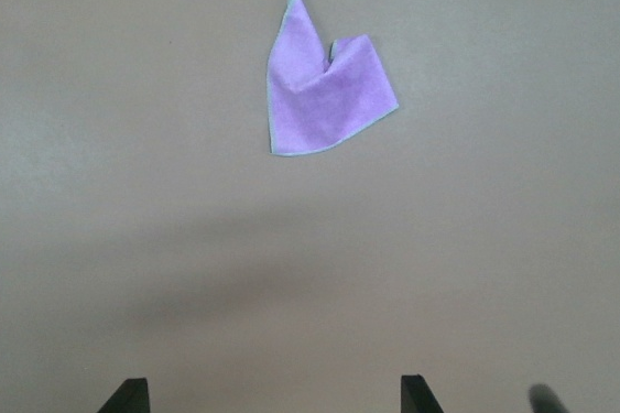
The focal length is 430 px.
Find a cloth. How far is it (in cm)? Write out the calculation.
Position in the image: (325, 97)
Opposite edges: (268, 73), (381, 66)
Span in pixels = √((381 - 268)² + (73 - 66)²) = 113 px
Physical span ≈ 15.2 cm
Depth = focal length × physical span / span in pixels = 430 × 15.2 / 113 = 57.8 cm
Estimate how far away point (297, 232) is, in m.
0.614
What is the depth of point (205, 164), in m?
0.596
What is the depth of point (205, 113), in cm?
58.3
